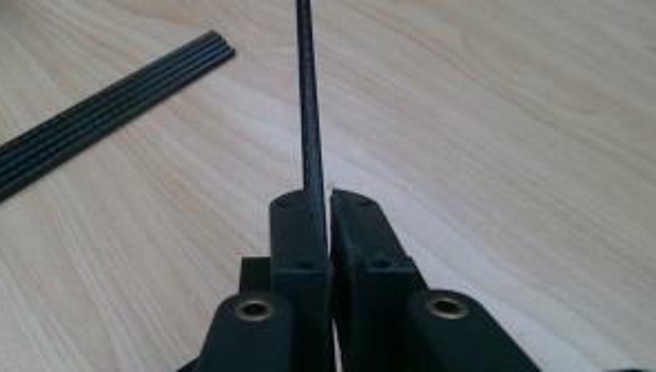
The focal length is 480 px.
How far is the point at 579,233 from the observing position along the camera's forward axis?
20.2 cm

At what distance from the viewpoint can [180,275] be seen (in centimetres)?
18.2

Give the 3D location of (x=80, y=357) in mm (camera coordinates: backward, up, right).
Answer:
(-162, -62, -88)

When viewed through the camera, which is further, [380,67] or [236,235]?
[380,67]

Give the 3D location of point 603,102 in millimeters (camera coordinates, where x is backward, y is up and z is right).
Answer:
(-243, 39, 130)

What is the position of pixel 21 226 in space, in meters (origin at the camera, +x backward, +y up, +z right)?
(-0.191, -0.017, -0.130)

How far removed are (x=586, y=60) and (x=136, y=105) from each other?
0.23 meters

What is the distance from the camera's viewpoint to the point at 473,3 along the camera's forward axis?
0.935ft

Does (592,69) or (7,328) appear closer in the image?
(7,328)

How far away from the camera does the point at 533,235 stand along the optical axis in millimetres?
200

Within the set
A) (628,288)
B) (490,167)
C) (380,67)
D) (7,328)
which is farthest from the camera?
(380,67)

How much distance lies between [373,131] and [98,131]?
129 mm

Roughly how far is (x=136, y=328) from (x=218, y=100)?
0.12 meters

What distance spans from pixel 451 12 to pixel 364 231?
0.23 m

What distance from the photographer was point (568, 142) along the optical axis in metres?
0.23

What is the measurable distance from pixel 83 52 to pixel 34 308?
148 mm

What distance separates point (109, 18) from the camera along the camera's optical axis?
27.0cm

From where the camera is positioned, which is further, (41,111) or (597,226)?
(41,111)

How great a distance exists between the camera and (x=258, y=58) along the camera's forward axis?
254 millimetres

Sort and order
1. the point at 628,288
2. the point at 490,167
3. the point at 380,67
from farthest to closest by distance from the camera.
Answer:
the point at 380,67 → the point at 490,167 → the point at 628,288

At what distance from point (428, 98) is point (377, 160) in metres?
0.05

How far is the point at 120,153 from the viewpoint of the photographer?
8.46 inches

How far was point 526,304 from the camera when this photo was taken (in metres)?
0.18
